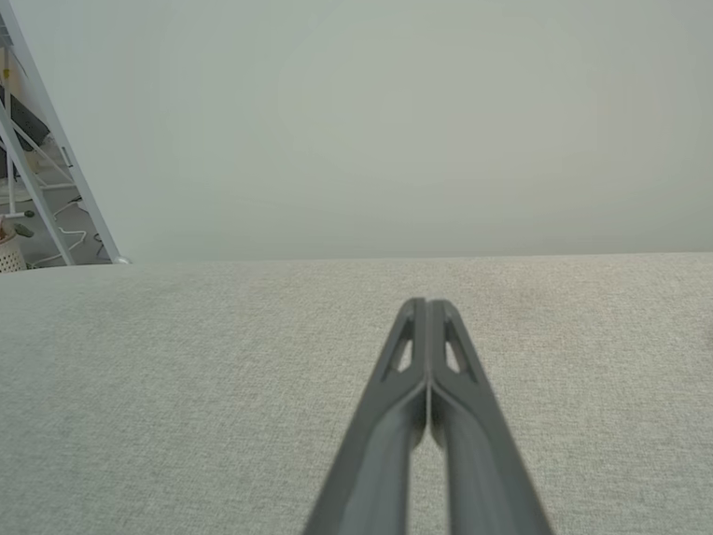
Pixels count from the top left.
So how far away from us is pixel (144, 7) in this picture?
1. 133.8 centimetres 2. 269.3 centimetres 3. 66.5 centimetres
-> 3.
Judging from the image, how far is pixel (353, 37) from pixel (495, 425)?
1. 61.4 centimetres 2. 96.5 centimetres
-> 1.
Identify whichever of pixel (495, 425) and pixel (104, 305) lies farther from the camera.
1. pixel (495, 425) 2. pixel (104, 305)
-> 2.
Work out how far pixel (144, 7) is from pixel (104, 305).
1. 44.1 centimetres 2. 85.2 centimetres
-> 1.
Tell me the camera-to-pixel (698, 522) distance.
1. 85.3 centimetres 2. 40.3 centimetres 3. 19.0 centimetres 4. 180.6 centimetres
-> 3.
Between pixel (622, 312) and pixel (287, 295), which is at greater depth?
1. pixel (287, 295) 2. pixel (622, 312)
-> 1.
